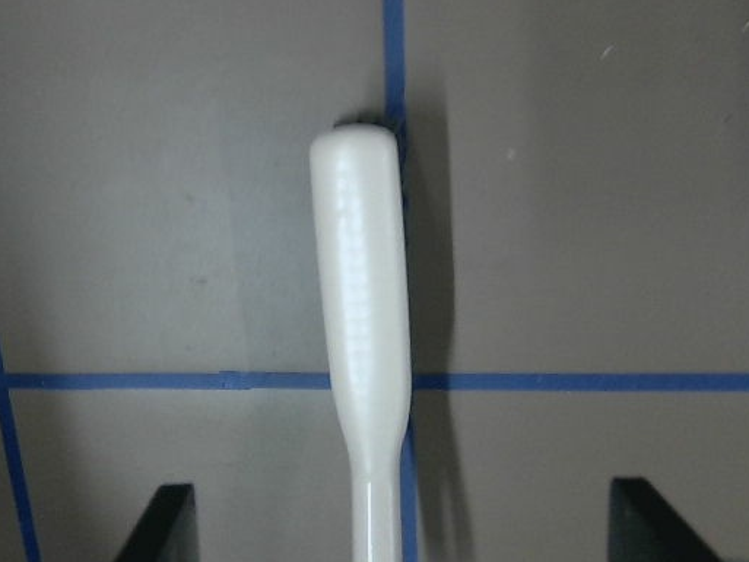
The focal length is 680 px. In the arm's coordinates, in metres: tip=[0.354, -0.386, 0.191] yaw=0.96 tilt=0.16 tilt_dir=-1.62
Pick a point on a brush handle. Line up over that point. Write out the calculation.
Brush handle: pixel (355, 164)
Going straight down, the gripper lands at: (426, 293)
Error right in the picture ≈ -0.027 m
Error up in the picture ≈ 0.070 m
Picture right, in the arm's axes = (cos(yaw), sin(yaw)) = (cos(0.96), sin(0.96)) = (0.574, 0.819)
Picture up, in the arm's axes = (-sin(yaw), cos(yaw)) = (-0.819, 0.574)
Move = error right × picture right + error up × picture up = -0.027 × (0.574, 0.819) + 0.070 × (-0.819, 0.574) = (-0.073, 0.018) m
New position = tip + move = (0.354, -0.386) + (-0.073, 0.018) = (0.281, -0.368) m
Length of the move = √((-0.073)² + 0.018²) = 0.075 m
Lined up already (within 0.02 m)? 0.075 ≥ 0.02, so no
